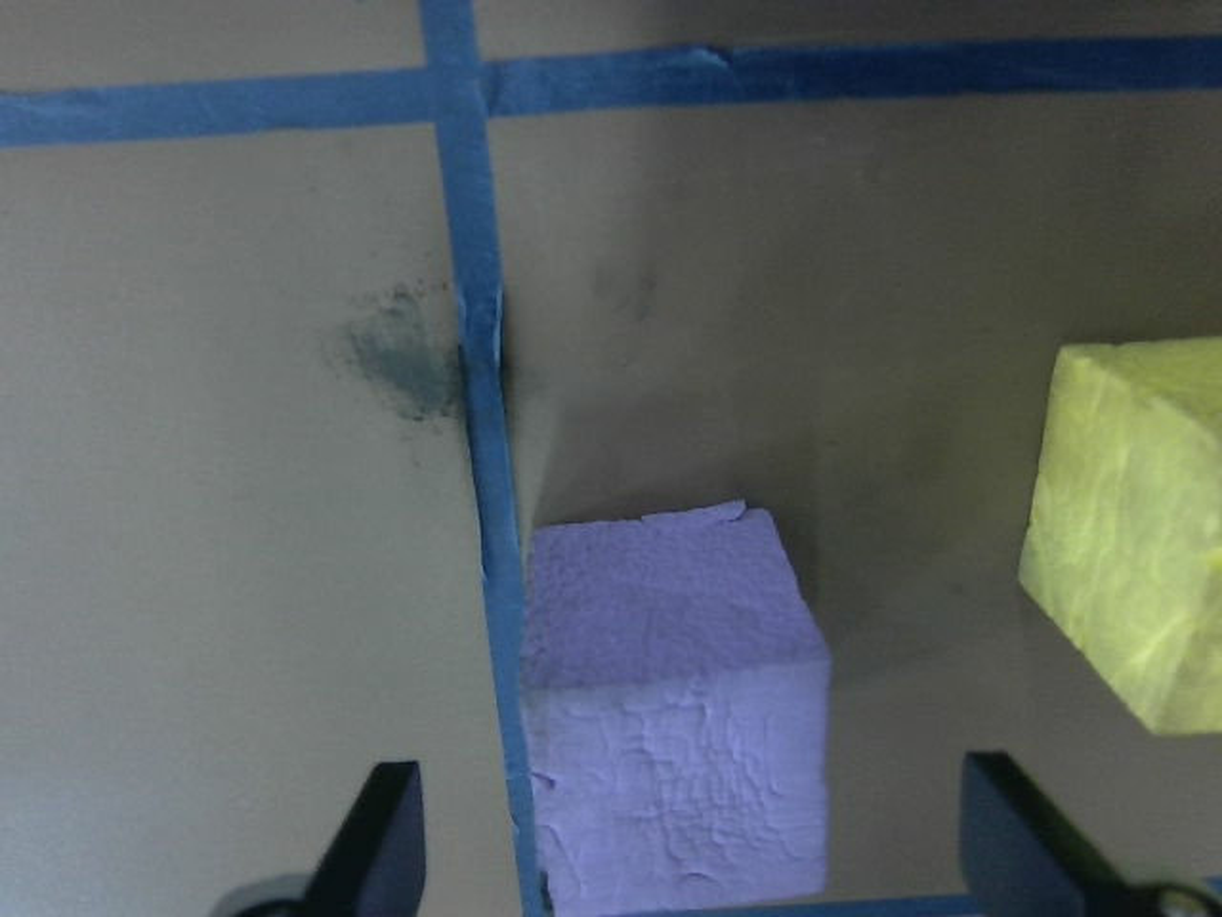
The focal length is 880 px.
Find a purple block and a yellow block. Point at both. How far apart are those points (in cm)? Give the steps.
Purple block: at (671, 705), depth ≈ 15.9 cm
Yellow block: at (1138, 528), depth ≈ 17.3 cm
Difference in the image plane ≈ 9.7 cm
Depth difference = 17.3 - 15.9 = 1.4 cm
Total distance = √(difference in the image plane² + depth difference²) = √(9.7² + 1.4²) = 9.8 cm
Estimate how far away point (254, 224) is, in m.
0.180
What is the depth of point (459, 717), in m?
0.234
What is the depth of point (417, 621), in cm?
22.1
